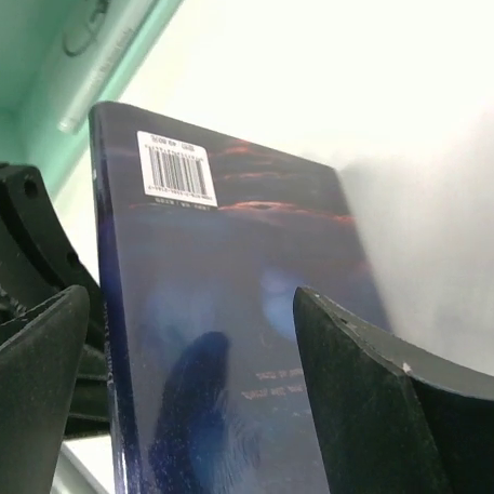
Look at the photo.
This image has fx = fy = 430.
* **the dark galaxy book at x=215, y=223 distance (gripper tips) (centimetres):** 4
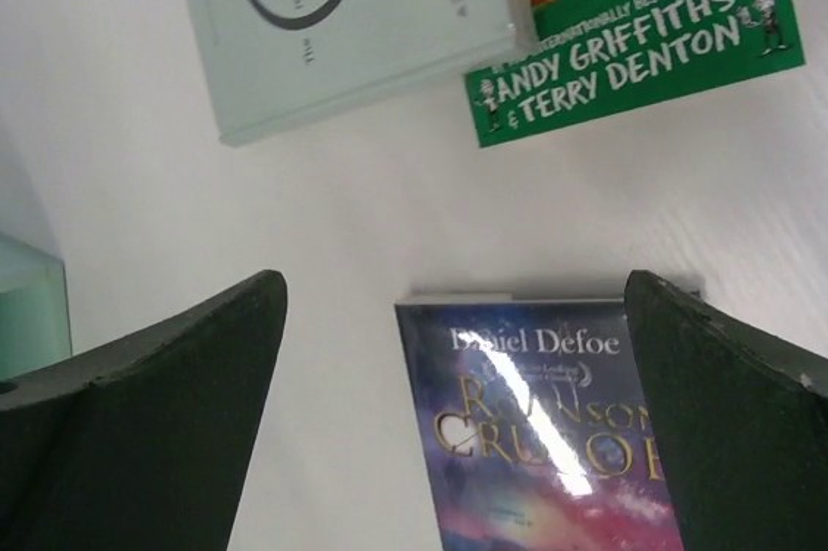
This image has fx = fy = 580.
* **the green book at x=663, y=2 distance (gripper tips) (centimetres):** 14
